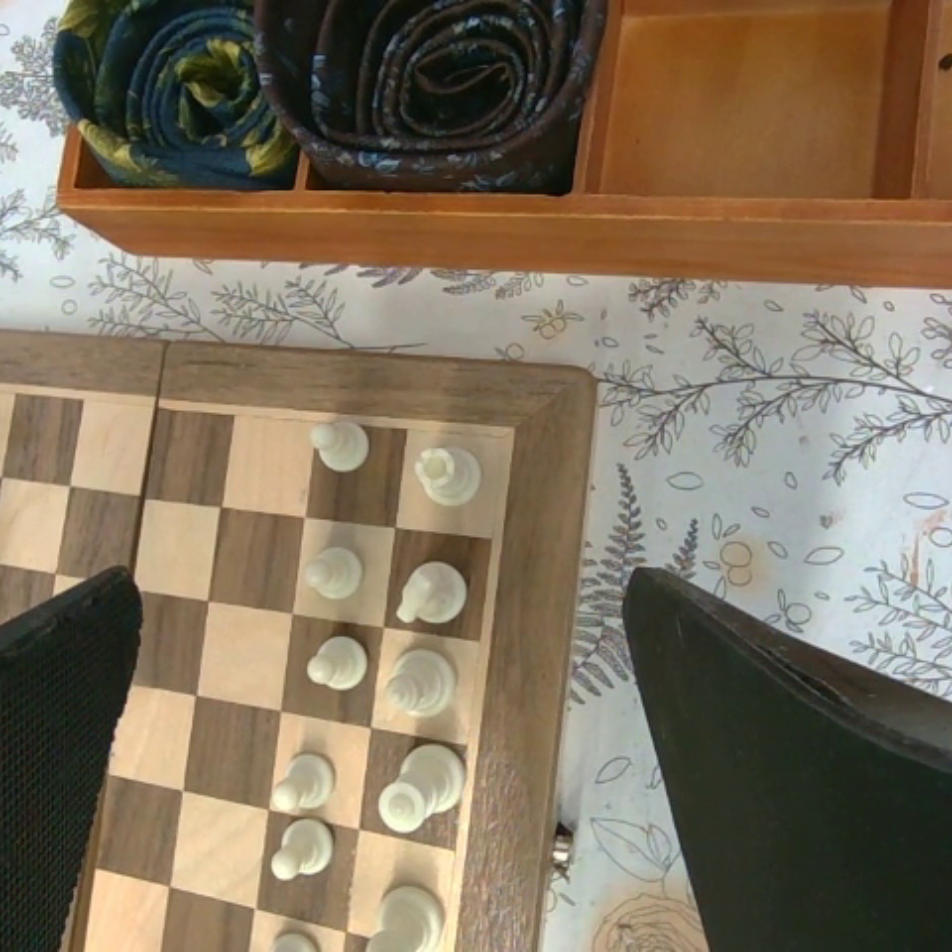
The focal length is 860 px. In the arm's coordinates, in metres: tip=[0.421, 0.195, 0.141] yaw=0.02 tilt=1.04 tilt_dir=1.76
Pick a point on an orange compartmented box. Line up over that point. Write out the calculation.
Orange compartmented box: pixel (828, 167)
Going straight down, the gripper lands at: (494, 595)
Offset right in the image ≈ 0.103 m
Offset up in the image ≈ 0.129 m
Image right, in the arm's axes = (cos(yaw), sin(yaw)) = (cos(0.02), sin(0.02)) = (1.000, 0.020)
Image up, in the arm's axes = (-sin(yaw), cos(yaw)) = (-0.020, 1.000)
Move = offset right × image right + offset up × image up = 0.103 × (1.000, 0.020) + 0.129 × (-0.020, 1.000) = (0.100, 0.131) m
Target = tip + move = (0.421, 0.195) + (0.100, 0.131) = (0.521, 0.326) m
Length of the move = √(0.100² + 0.131²) = 0.165 m
Lined up before moving (within 0.02 m)? 0.165 ≥ 0.02, so no
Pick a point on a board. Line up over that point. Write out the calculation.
Board: pixel (191, 480)
Going straight down, the gripper lands at: (494, 595)
Offset right in the image ≈ -0.099 m
Offset up in the image ≈ 0.038 m
Image right, in the arm's axes = (cos(yaw), sin(yaw)) = (cos(0.02), sin(0.02)) = (1.000, 0.020)
Image up, in the arm's axes = (-sin(yaw), cos(yaw)) = (-0.020, 1.000)
Move = offset right × image right + offset up × image up = -0.099 × (1.000, 0.020) + 0.038 × (-0.020, 1.000) = (-0.100, 0.036) m
Target = tip + move = (0.421, 0.195) + (-0.100, 0.036) = (0.321, 0.231) m
Length of the move = √((-0.100)² + 0.036²) = 0.106 m
Lined up before moving (within 0.02 m)? 0.106 ≥ 0.02, so no
